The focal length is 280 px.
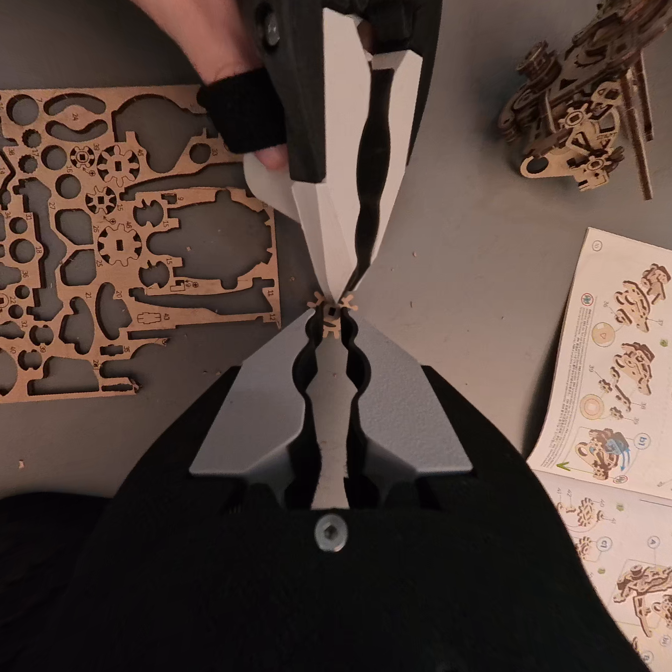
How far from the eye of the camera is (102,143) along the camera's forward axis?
0.153 metres

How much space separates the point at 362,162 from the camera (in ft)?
0.422

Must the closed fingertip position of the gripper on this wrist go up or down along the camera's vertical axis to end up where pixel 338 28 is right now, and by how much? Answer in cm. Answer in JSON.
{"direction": "up", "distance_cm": 7.3}

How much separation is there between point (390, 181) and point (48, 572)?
0.260m

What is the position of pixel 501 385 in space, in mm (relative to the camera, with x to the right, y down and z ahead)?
(102, 31, 175)

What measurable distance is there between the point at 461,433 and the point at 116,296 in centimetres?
18.2

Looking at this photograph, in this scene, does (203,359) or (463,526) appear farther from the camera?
(203,359)

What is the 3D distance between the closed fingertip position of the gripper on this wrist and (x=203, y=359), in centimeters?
8.1

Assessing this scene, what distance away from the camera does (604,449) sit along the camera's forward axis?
0.560 feet

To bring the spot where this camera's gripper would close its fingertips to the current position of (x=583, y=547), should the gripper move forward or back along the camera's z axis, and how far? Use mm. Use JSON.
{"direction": "forward", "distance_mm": 24}

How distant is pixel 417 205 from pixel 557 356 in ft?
0.411

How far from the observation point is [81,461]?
163mm

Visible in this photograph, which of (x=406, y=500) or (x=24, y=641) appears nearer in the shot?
(x=406, y=500)

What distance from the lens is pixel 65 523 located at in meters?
0.148

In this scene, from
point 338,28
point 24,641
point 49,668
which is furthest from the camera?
point 24,641

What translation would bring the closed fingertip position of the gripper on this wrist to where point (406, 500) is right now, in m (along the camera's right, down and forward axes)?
(0.016, 0.047, -0.095)

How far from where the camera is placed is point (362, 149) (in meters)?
0.126

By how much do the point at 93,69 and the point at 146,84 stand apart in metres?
0.028

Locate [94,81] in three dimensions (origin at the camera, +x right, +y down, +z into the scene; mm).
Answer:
(-131, -139, 154)

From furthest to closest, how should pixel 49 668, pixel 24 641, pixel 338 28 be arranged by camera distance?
pixel 24 641 → pixel 338 28 → pixel 49 668

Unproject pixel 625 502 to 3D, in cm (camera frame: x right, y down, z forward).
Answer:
(18.3, 10.5, 17.8)

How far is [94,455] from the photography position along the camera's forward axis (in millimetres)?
163

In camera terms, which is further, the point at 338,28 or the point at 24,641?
the point at 24,641

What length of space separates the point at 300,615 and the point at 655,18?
21.6 centimetres

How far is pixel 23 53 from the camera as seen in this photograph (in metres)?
0.151

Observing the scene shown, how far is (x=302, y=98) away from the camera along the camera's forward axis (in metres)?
0.078

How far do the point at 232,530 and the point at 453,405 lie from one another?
0.062 meters
